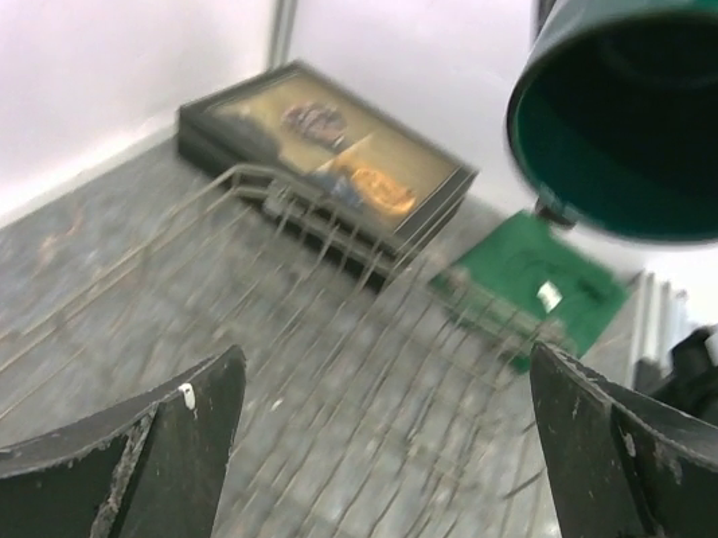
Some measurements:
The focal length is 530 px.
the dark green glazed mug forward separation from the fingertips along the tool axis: 4.0 in.
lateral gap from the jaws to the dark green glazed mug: Right: 4.2 in.
